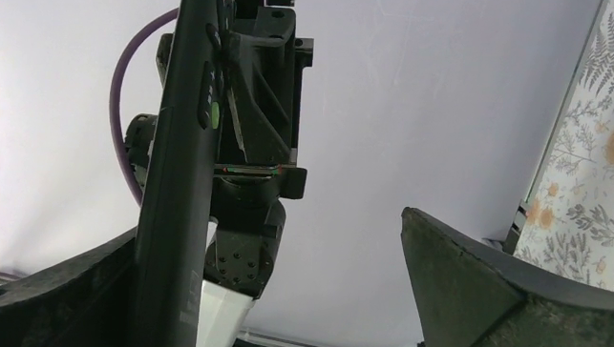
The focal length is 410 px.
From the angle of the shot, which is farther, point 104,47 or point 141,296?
point 104,47

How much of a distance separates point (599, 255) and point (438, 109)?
0.306 m

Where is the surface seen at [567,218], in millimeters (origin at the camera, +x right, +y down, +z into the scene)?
(314, 55, 505)

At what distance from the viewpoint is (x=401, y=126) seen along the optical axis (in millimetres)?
673

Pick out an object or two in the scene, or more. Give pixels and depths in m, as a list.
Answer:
- remote [185,144]: 0.112 m

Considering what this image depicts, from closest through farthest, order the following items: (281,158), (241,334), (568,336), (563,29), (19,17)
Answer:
(568,336) → (281,158) → (563,29) → (19,17) → (241,334)

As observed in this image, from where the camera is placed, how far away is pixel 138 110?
69.7 cm

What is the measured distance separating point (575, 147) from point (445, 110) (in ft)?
0.641

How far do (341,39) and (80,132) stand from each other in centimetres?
48.2

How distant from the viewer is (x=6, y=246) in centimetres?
81.2

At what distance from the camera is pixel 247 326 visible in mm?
825

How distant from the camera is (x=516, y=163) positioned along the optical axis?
68.0cm

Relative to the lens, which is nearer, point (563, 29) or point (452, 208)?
point (563, 29)

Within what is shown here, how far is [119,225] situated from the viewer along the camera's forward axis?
773 mm

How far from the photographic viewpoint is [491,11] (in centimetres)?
61.1

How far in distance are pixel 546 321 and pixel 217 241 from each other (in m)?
0.276

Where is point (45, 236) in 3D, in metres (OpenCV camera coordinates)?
(-0.518, 0.126, 0.796)

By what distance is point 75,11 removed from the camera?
65.1cm
